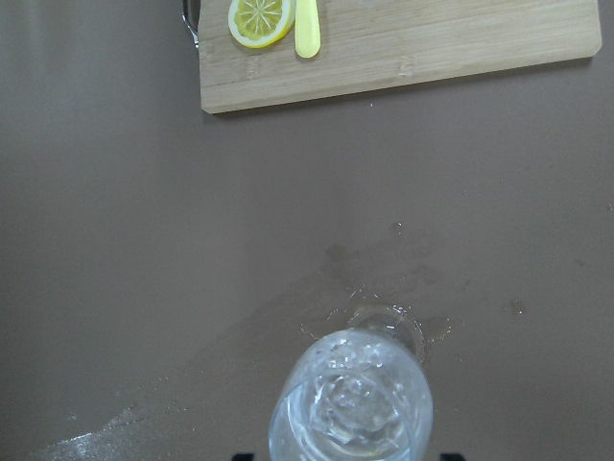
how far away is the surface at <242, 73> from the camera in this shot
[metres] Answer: Somewhere near 0.401 m.
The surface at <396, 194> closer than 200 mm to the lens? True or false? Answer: false
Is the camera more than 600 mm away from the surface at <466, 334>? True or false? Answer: false
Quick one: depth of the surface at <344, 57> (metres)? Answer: It's roughly 0.378 m from the lens.
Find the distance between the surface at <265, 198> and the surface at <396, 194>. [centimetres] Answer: Around 11.8 cm.
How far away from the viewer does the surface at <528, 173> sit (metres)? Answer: 0.352 m or so.
